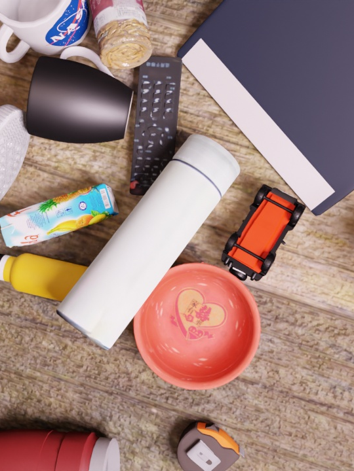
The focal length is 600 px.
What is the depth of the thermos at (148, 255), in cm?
60.3
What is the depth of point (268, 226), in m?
0.597
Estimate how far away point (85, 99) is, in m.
0.599
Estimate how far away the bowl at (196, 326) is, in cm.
63.3
